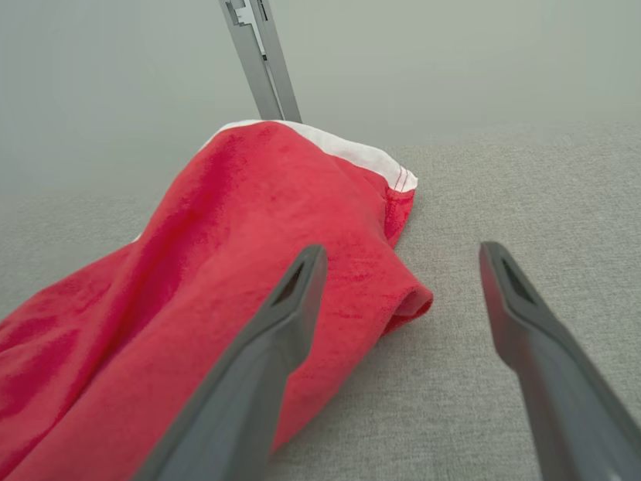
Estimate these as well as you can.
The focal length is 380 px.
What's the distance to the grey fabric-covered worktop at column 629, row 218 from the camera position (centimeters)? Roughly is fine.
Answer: 22
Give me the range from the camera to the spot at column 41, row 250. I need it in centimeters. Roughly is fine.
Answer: 36
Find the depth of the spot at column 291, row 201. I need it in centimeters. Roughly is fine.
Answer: 19
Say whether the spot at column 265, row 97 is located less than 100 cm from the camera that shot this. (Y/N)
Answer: Y
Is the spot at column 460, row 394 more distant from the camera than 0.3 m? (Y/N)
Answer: N
